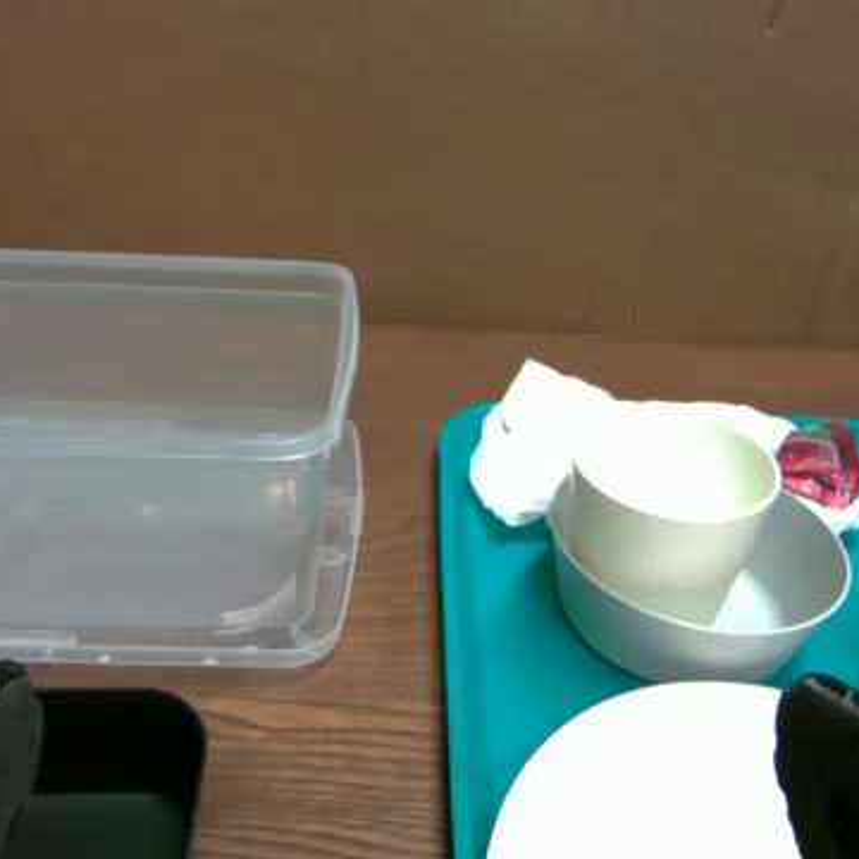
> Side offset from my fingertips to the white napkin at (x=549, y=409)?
Right 3.1 inches
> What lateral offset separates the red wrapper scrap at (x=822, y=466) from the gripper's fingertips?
Right 8.4 inches
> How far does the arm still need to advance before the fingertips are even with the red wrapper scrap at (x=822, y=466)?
11.2 inches
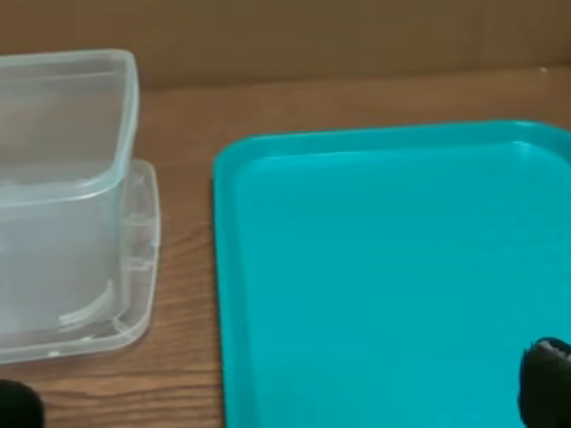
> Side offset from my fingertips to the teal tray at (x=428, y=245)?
Right 4.6 inches
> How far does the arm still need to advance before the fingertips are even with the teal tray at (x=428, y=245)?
9.6 inches
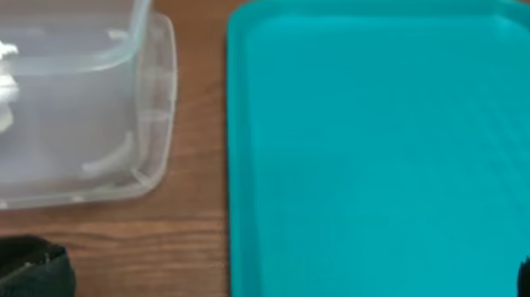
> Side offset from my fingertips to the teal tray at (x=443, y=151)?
Right 4.0 inches
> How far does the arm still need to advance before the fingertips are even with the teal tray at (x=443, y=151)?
8.3 inches
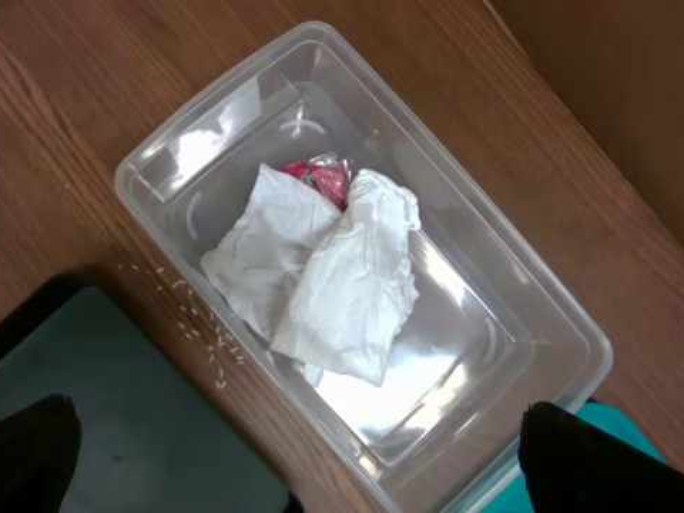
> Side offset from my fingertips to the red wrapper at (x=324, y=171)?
Right 0.7 inches
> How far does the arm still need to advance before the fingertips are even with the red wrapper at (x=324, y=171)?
12.2 inches
